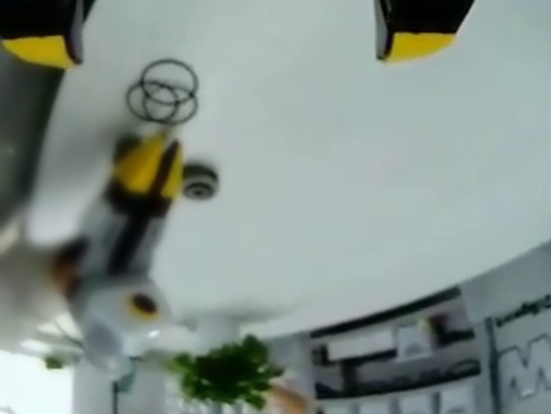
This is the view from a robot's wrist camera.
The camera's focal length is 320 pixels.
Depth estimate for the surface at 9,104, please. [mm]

180 mm.

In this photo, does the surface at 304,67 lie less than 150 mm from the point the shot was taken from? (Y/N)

N.

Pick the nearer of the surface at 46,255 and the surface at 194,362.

The surface at 46,255.

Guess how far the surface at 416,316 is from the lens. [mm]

2052 mm.

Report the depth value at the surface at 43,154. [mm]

255 mm.

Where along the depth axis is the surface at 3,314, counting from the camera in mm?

217 mm.

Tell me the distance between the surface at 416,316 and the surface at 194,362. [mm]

1789 mm.

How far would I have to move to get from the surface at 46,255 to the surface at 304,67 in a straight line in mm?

285 mm.

